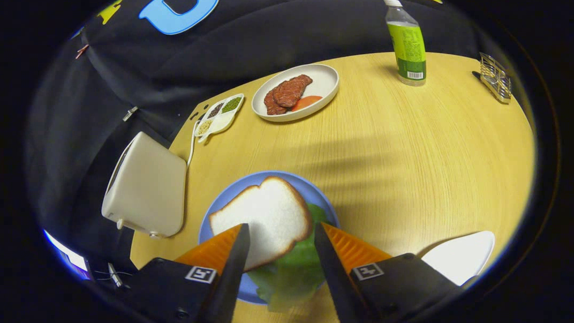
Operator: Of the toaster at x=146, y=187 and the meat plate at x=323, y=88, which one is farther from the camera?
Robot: The meat plate.
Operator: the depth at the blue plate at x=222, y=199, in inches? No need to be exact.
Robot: 10 inches.
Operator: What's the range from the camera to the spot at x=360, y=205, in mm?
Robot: 190 millimetres.
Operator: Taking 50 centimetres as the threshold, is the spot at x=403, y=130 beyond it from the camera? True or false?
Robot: False.
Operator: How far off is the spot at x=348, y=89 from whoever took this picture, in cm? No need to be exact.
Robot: 31 centimetres.
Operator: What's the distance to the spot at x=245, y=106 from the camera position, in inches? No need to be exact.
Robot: 17 inches.
